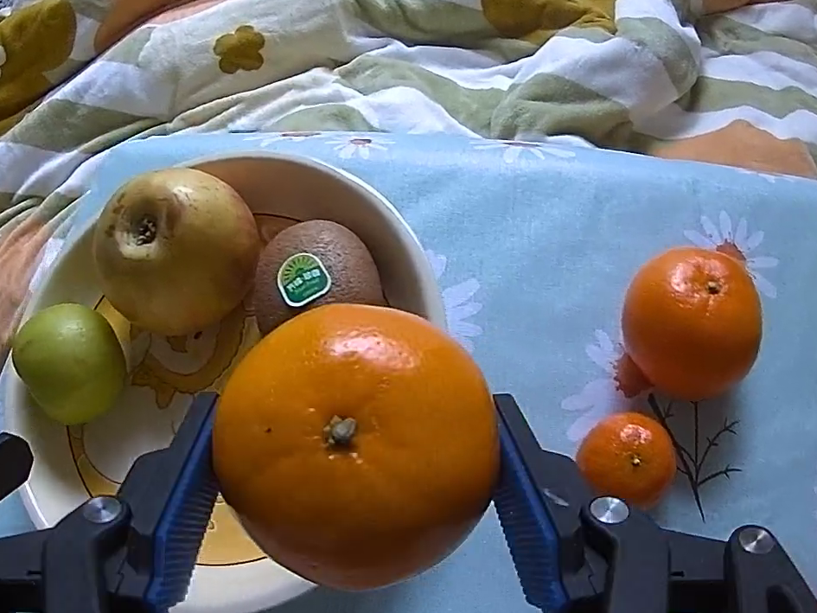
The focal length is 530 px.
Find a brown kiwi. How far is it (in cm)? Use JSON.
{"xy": [337, 253], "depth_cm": 19.7}
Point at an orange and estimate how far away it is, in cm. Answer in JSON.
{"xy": [356, 424], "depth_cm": 8.6}
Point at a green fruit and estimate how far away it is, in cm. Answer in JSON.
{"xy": [68, 354], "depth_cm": 19.3}
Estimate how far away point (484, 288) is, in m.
0.222
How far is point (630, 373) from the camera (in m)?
0.190
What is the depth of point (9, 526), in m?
0.208
